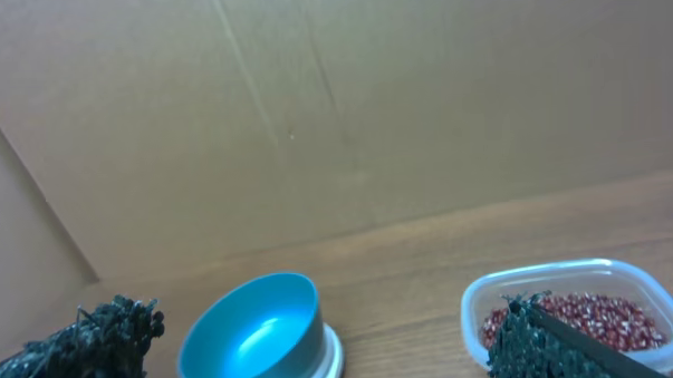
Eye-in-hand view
Operator: I want to know how far point [617, 282] is from the camera.
Robot: 333 mm.
Operator: In this image, which is closer: point [574, 207] or point [36, 302]?
Robot: Point [574, 207].
Operator: What's the depth to point [258, 61]?
Robot: 618 mm.
